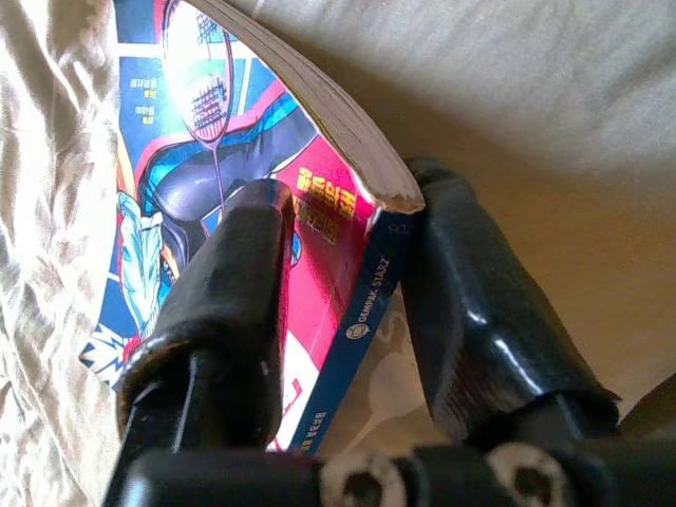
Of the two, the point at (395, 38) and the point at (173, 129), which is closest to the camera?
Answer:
point at (395, 38)
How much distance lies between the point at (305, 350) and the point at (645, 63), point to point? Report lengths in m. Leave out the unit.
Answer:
0.096
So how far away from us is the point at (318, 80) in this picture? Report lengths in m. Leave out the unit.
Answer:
0.115
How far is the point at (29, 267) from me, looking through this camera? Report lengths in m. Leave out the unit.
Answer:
0.242
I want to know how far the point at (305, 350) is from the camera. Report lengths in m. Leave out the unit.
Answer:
0.106
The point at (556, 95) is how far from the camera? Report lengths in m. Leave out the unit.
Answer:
0.091
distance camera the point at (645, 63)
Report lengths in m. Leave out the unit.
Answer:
0.083
